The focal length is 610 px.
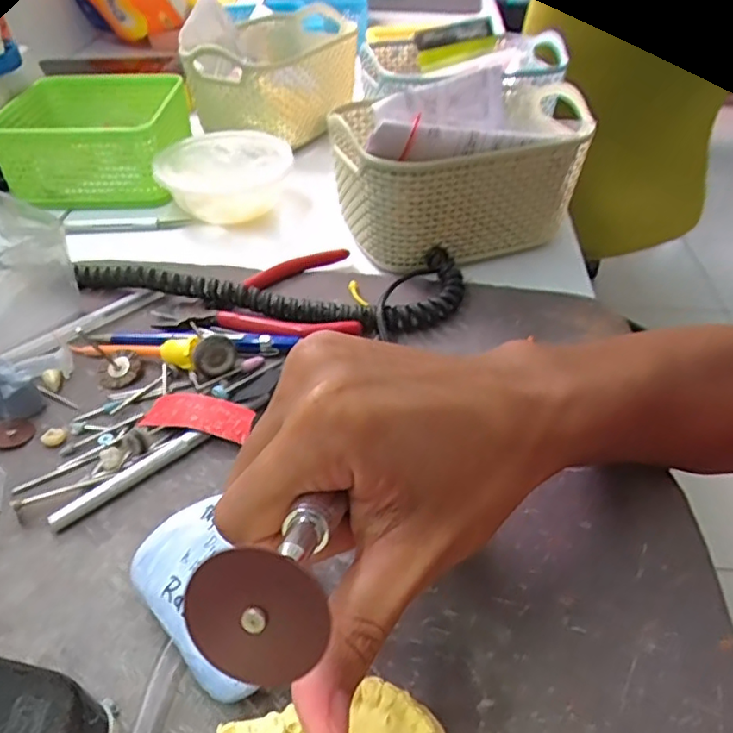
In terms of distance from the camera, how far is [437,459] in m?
0.177

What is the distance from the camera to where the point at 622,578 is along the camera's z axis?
0.823 feet

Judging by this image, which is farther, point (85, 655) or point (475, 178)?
point (475, 178)

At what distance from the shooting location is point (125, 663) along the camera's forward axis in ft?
0.737

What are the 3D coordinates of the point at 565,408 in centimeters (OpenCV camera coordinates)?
(7.1, 1.5, 21.8)

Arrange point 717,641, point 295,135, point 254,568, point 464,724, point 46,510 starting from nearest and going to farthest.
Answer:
1. point 254,568
2. point 464,724
3. point 717,641
4. point 46,510
5. point 295,135

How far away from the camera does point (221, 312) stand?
1.226 feet

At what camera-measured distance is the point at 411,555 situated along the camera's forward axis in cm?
17.3

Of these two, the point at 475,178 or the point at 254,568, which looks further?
the point at 475,178

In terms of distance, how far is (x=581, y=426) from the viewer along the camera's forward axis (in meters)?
0.221

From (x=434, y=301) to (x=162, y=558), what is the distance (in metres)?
0.219

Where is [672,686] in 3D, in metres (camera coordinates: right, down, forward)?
(0.111, 0.116, 0.220)

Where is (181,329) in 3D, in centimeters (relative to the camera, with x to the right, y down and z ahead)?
(-11.0, -2.2, 36.2)

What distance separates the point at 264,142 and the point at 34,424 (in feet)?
0.916

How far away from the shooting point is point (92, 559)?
0.259 m

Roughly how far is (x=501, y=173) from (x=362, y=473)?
275 millimetres

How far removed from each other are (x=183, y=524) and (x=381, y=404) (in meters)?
0.105

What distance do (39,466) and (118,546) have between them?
2.61 inches

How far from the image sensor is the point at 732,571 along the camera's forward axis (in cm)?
119.5

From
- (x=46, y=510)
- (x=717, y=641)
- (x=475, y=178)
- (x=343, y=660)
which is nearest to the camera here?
(x=343, y=660)

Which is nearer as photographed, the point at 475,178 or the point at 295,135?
the point at 475,178

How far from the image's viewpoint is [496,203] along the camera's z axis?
395 millimetres

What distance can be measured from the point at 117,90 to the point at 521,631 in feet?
1.828
